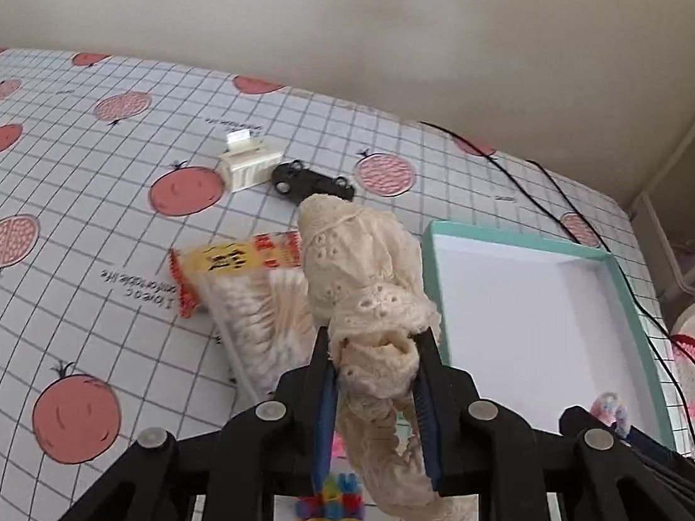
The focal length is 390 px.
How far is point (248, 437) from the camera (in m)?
0.070
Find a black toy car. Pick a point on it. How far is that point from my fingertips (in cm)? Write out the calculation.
Where the fingertips would meet: at (370, 340), depth ≈ 13.1 cm
Black toy car: at (294, 180), depth ≈ 32.7 cm
Ahead = object depth − fingertip depth = 32.7 − 13.1 = 19.6 cm
Right of the fingertips ≈ -6.6 cm
Down from the fingertips ≈ -8.6 cm
Straight-line distance = √(ahead² + right² + down²) = √(19.6² + (-6.6)² + (-8.6)²) = 22.4 cm
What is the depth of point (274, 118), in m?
0.420
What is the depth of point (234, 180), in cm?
32.0
